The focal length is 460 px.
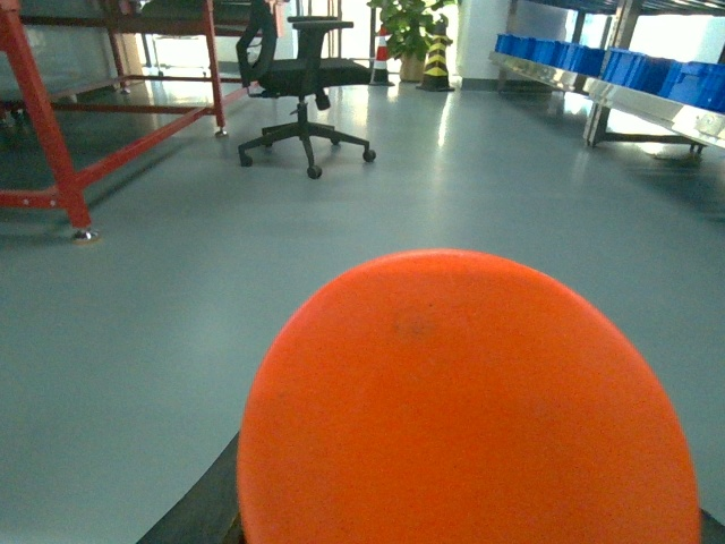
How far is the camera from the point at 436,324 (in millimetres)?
68

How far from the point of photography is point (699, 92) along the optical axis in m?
1.663

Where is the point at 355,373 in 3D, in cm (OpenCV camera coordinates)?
(-0.2, 1.4, 6.9)

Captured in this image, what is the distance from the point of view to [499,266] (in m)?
0.069

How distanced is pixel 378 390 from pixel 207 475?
0.122 ft

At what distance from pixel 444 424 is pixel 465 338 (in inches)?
0.51

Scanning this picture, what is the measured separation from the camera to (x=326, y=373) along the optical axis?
0.070 m

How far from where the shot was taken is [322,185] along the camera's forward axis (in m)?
1.932

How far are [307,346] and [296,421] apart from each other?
11 millimetres

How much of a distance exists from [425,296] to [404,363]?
0.011 m

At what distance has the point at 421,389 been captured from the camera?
0.068m

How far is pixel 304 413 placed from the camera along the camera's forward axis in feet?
0.229

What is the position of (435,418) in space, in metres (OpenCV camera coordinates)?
(0.010, 0.020, 0.067)

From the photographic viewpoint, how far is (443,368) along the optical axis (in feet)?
0.222

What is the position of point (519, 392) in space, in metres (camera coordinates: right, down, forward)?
(0.022, 0.016, 0.067)

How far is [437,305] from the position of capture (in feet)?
0.224
